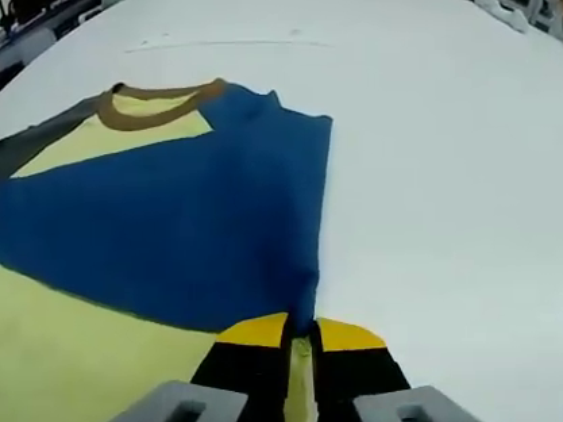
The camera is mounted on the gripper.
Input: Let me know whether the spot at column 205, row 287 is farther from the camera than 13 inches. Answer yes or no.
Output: No.
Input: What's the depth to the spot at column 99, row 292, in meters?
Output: 0.133 meters.
